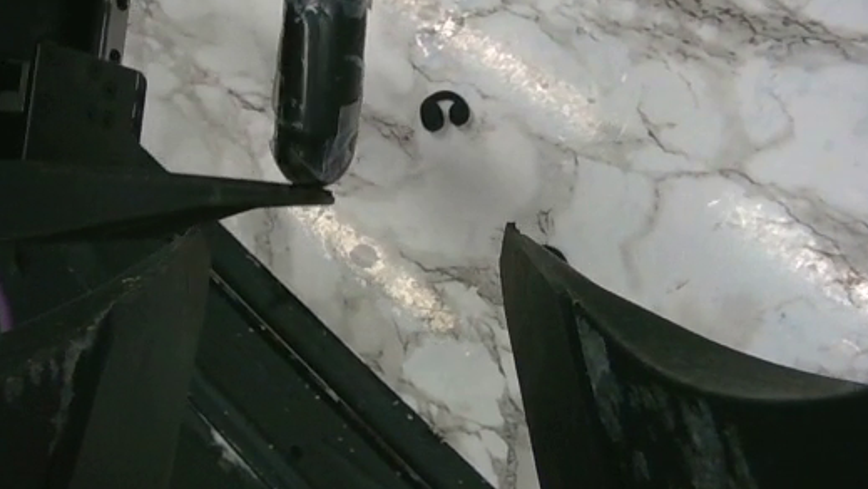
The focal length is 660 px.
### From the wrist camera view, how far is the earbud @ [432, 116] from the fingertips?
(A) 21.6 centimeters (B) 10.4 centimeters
(A) 21.6 centimeters

